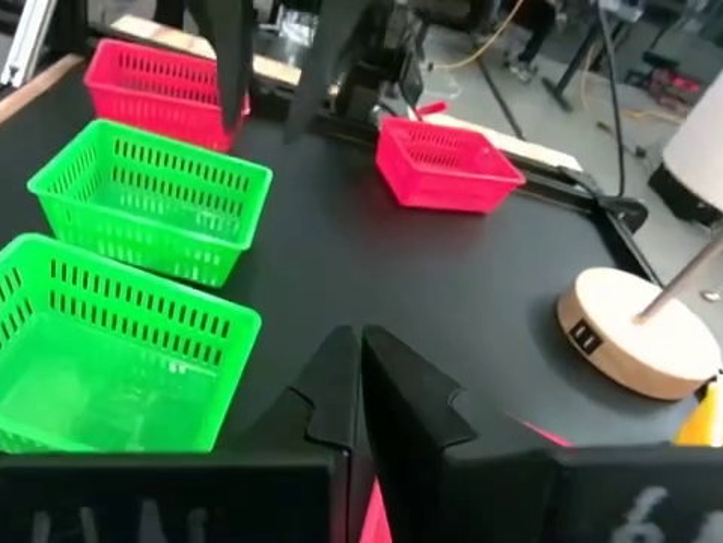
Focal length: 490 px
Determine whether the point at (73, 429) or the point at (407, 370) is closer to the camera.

the point at (407, 370)

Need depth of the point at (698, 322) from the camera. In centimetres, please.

~49.3 cm

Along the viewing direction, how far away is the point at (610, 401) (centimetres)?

~42.8 cm

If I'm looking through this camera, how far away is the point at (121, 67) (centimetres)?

~51.4 cm

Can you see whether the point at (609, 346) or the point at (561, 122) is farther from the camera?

the point at (561, 122)

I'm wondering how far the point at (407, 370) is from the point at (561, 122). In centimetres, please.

~418.7 cm

